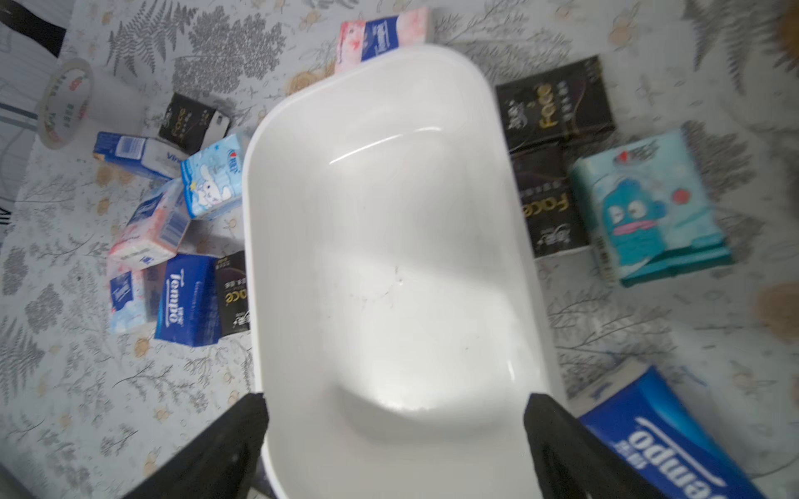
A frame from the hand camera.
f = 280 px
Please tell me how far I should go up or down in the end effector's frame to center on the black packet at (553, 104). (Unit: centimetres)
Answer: Up by 8.5 cm
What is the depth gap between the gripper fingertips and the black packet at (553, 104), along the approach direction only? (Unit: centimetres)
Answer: 13.3 cm
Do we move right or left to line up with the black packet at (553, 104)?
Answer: Right
